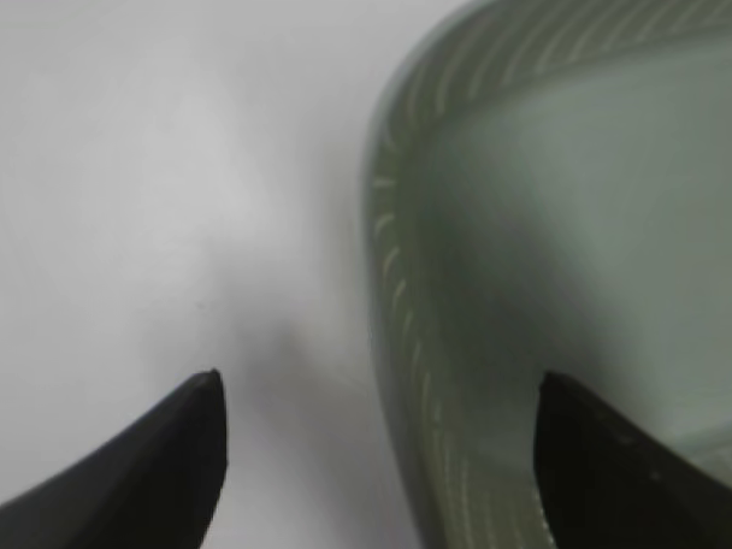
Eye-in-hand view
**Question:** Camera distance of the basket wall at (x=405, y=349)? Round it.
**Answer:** ~19 centimetres

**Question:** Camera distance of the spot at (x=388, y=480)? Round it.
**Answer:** ~20 centimetres

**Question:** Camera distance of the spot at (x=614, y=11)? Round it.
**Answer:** ~18 centimetres

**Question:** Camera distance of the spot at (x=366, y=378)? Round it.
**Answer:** ~19 centimetres

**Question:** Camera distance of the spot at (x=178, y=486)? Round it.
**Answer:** ~10 centimetres

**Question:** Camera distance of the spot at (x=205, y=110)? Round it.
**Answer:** ~17 centimetres

